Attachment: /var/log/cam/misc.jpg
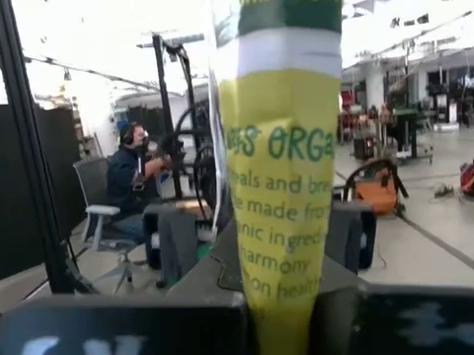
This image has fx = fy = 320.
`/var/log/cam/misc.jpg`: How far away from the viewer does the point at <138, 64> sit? 16.1ft
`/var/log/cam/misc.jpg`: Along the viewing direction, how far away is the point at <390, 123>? 17.3ft
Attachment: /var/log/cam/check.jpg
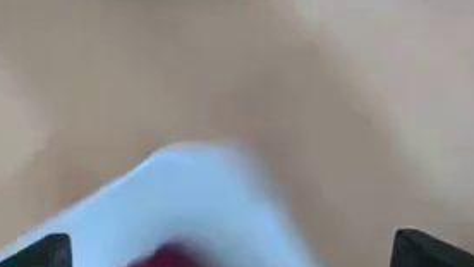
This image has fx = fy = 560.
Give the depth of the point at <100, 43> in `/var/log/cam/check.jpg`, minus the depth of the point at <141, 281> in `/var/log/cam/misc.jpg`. -8.7ft
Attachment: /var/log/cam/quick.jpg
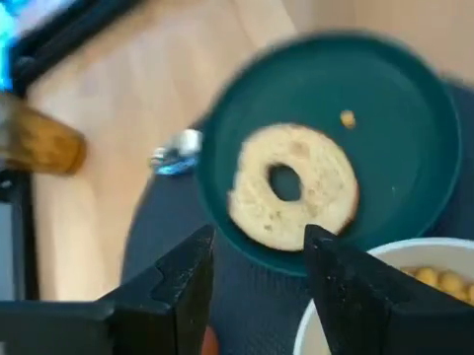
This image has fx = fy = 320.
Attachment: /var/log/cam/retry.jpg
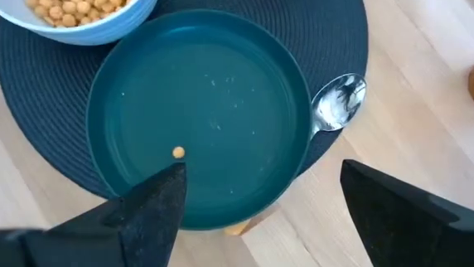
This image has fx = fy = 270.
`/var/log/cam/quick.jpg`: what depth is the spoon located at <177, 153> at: 1.0ft
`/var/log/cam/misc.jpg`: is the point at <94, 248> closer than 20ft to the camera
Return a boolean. true
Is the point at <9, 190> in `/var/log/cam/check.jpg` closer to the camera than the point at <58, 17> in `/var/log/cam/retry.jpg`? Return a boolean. false
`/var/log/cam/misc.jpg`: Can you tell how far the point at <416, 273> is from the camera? 8.9ft
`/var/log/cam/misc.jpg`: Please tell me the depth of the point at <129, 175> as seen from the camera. 8.1ft
